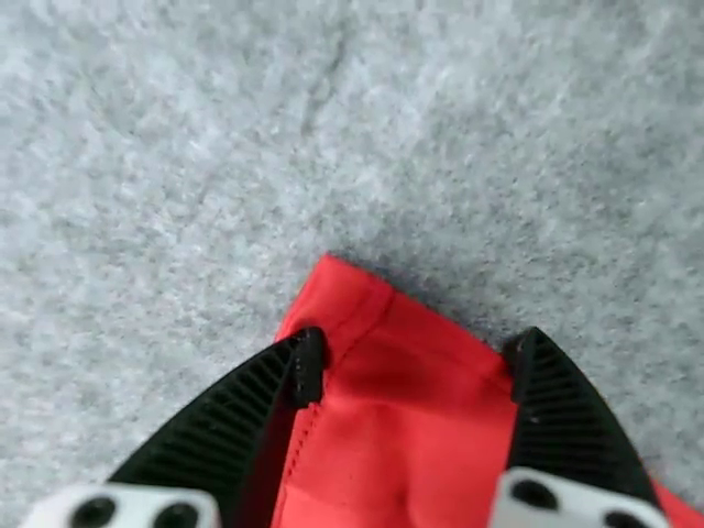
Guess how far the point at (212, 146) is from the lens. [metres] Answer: 0.100 metres
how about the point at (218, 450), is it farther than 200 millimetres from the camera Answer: no
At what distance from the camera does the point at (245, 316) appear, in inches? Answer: 4.5 inches
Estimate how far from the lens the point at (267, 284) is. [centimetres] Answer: 11.2 centimetres
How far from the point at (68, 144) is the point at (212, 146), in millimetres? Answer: 28 millimetres
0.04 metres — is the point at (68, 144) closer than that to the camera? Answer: no
